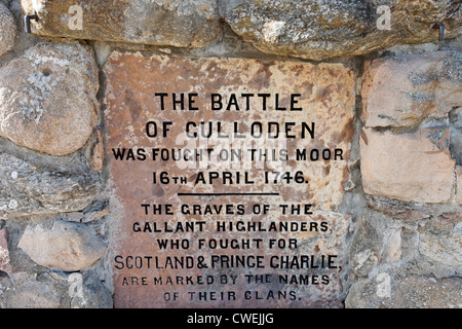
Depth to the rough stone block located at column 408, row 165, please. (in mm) 1725
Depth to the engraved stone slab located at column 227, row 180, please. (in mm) 1844
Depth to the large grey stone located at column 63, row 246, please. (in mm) 1792
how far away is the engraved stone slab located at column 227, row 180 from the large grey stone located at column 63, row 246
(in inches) 20.4
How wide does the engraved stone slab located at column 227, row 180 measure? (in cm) 74.2
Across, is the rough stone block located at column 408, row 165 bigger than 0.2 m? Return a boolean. true
